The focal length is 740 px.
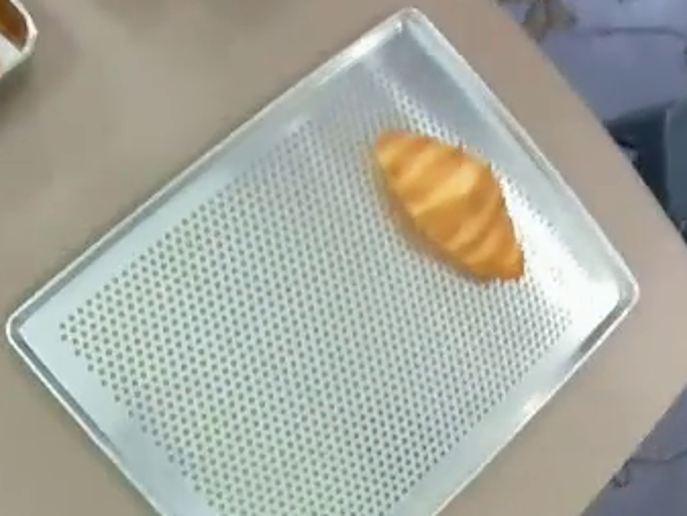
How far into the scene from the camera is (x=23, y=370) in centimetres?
46.4

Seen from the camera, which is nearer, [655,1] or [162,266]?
[162,266]

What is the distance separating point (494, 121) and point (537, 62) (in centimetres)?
8.1

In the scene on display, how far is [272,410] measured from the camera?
505 mm

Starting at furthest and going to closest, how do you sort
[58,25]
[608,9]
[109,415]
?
1. [608,9]
2. [58,25]
3. [109,415]

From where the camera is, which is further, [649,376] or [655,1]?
[655,1]

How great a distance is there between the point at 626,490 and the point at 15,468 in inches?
59.50

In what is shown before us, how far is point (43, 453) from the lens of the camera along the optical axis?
45.7 centimetres

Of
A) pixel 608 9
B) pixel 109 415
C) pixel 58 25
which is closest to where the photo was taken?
pixel 109 415

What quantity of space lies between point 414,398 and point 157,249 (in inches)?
8.44

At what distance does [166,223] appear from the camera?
0.507 m

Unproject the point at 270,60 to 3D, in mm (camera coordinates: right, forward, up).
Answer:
(-53, 554, 153)

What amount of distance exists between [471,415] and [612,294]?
16.8cm

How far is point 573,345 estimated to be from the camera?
1.906ft

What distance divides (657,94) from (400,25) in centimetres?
149.1

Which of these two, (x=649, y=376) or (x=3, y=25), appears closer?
(x=3, y=25)

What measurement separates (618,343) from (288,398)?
289 millimetres

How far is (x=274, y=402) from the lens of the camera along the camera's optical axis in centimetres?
50.6

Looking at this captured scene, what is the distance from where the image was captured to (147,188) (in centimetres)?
51.0

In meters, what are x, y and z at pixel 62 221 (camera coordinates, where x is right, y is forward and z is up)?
(-0.195, 0.489, 0.029)

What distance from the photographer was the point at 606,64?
1785 millimetres

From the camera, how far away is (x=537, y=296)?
579 millimetres

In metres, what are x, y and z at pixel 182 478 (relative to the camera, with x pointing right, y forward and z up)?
(-0.109, 0.479, -0.150)
